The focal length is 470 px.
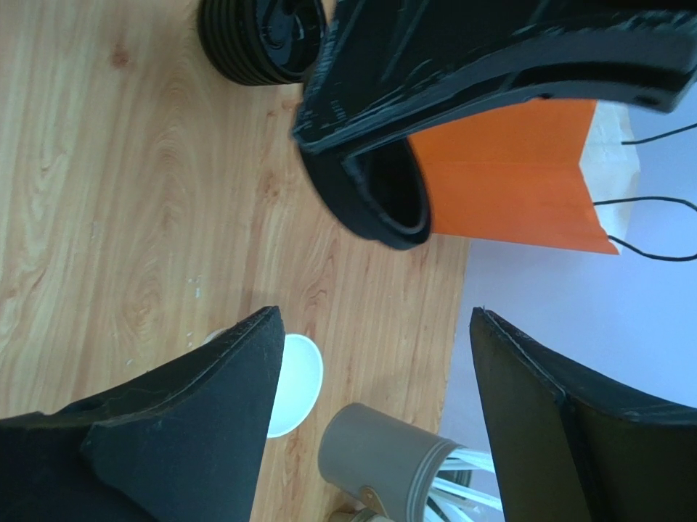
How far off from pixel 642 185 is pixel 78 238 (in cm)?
67.7

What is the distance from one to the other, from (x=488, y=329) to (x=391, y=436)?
45.9 cm

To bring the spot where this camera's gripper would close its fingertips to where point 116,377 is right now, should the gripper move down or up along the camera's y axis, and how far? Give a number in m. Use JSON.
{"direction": "down", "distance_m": 0.078}

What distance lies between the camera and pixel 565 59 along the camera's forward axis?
121mm

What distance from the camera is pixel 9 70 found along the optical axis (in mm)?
316

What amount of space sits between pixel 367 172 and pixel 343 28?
4.9cm

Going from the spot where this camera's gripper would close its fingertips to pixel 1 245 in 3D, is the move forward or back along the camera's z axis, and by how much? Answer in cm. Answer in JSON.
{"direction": "forward", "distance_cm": 17.5}

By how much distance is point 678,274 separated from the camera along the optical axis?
0.591 m

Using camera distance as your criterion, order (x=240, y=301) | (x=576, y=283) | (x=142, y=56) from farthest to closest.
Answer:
(x=576, y=283) → (x=240, y=301) → (x=142, y=56)

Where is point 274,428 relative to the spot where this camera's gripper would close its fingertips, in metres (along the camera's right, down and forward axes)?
(-0.071, 0.125, 0.249)

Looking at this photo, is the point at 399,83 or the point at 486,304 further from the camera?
the point at 486,304

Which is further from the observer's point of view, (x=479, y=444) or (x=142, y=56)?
(x=479, y=444)

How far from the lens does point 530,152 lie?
0.400 m

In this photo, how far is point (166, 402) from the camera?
76 millimetres

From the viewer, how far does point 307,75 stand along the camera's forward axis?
0.393 metres

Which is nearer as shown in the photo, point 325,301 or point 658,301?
point 325,301

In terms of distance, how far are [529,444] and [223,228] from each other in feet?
1.284

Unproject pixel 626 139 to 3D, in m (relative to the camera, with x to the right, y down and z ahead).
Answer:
(0.404, -0.177, 0.650)

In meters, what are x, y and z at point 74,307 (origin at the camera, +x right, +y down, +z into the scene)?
(-0.204, 0.035, 0.361)

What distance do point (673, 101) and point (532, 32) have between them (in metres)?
0.050

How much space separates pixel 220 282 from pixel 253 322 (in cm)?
33.8

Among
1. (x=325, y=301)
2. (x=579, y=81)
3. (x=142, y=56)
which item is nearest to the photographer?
(x=579, y=81)

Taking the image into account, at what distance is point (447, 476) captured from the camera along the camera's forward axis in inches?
21.97

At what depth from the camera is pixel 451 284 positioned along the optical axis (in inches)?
30.18

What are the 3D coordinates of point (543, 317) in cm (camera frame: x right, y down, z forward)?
(30.1, 8.7, 70.1)

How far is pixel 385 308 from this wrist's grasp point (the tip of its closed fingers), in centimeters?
49.7

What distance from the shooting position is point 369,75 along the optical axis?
14.8 centimetres
